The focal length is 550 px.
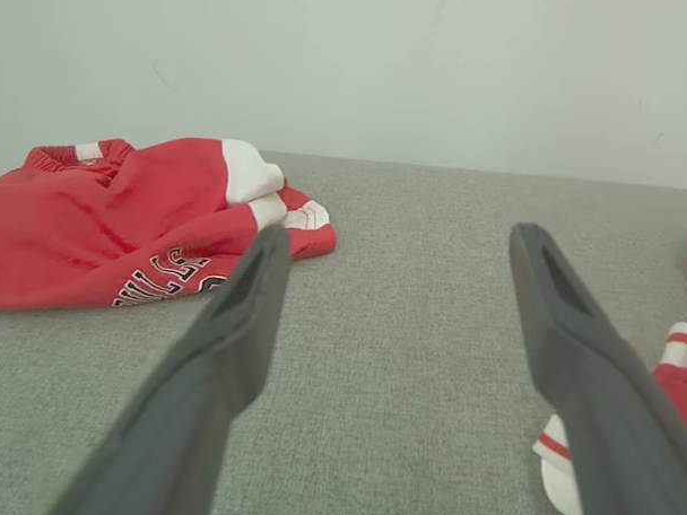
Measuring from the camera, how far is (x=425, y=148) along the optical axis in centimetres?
64.1

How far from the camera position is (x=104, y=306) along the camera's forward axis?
0.306m

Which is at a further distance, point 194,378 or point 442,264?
point 442,264

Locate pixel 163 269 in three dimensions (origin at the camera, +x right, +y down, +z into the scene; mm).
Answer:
(-93, 6, 297)

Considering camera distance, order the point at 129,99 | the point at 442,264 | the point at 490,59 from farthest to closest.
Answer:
the point at 129,99, the point at 490,59, the point at 442,264

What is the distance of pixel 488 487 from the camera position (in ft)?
0.712

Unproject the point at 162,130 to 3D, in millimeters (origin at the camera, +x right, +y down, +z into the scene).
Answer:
(-217, -155, 677)

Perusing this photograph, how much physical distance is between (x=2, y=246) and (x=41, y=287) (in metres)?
0.047

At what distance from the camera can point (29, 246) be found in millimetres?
325

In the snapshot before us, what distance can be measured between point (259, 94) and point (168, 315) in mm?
404

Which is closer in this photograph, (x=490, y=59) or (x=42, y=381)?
(x=42, y=381)

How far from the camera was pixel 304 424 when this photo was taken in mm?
244

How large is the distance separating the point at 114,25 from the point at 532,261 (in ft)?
2.163

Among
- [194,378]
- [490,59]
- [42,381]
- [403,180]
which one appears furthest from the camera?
[490,59]

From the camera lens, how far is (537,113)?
0.602m

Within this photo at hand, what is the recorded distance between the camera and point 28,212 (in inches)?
12.93

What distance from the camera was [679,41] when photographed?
541mm

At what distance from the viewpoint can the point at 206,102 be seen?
2.143ft

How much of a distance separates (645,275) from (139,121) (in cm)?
58.5

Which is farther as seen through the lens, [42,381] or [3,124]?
[3,124]

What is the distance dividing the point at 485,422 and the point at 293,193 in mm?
232

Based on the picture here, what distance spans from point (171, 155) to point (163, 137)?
354 millimetres

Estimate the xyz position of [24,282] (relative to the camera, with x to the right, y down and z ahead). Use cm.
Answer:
(-17.2, 1.3, 31.1)
